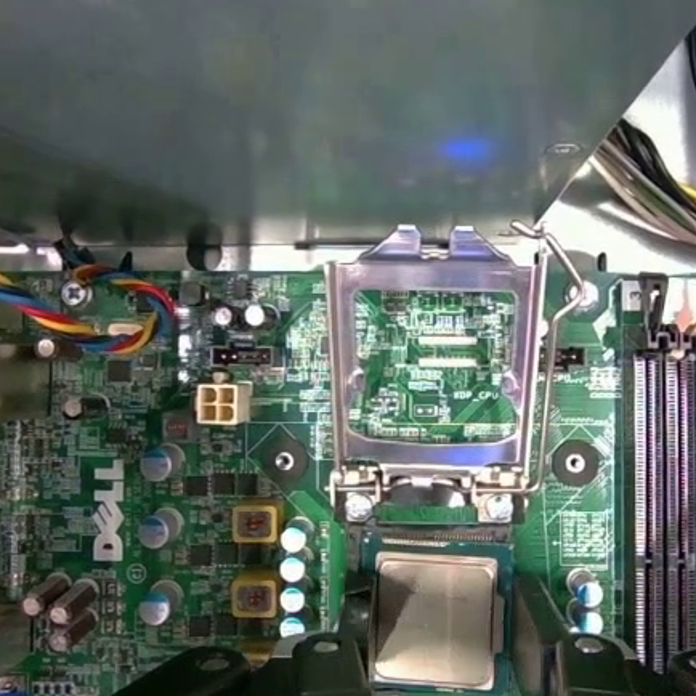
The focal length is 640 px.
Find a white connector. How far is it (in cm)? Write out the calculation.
Location: (220, 401)
Endpoints: (194, 404), (250, 404)
Size in pixels = 250 - 194 = 56 px
Physical size ~ 1.4 cm
Distance = focal length * physical size / size in pixels = 640 * 1.4 / 56 = 16.0 cm
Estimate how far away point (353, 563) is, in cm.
16.1
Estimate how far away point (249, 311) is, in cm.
15.5
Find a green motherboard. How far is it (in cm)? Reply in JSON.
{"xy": [119, 438], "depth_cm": 16.5}
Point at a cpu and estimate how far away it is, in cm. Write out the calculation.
Location: (435, 616)
Endpoints: (432, 686), (440, 555)
Size in pixels = sqrt((440 - 432)**2 + (686 - 555)**2) = 131 px
Physical size ~ 3.2 cm
Distance = focal length * physical size / size in pixels = 640 * 3.2 / 131 = 15.6 cm
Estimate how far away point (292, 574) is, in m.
0.156
